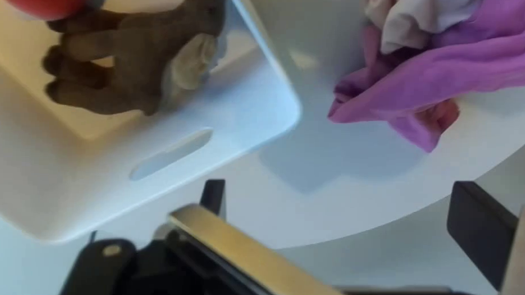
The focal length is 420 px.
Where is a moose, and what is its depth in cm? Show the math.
Pixel: (138, 52)
Edge pixels: (123, 13), (162, 105)
Size in the image = √((162 - 123)² + (105 - 13)²) = 100 px
Physical size ≈ 10.1 cm
Depth = focal length × physical size / size in the image = 420 × 10.1 / 100 = 42.4 cm
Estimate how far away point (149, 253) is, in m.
0.111
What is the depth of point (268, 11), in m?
0.441
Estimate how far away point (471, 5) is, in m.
0.384
